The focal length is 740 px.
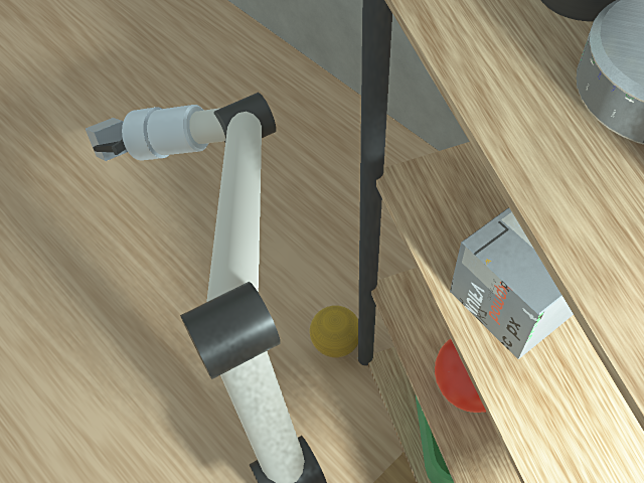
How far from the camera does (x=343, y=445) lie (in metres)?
0.881

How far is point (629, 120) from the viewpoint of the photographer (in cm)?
36.2

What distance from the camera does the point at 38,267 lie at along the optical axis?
1030mm

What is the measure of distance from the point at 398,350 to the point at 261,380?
18.1 cm

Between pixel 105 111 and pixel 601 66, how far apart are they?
0.963 m

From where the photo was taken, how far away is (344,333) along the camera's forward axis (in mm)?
894

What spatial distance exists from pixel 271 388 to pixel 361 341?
27.6 centimetres

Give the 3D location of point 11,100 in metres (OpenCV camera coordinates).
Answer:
(-0.510, -0.232, 1.204)

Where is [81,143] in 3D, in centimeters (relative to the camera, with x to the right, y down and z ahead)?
(-37.7, -15.4, 114.9)

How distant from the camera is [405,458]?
868mm

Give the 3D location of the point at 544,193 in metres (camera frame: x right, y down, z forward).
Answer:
(0.108, -0.023, 0.360)

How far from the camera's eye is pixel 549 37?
16.42 inches

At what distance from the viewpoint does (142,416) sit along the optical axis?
0.909m

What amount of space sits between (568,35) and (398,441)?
585mm

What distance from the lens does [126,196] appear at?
109.0cm

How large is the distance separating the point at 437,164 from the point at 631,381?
0.328 metres

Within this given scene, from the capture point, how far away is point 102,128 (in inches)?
39.15

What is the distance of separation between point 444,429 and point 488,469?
0.170 ft
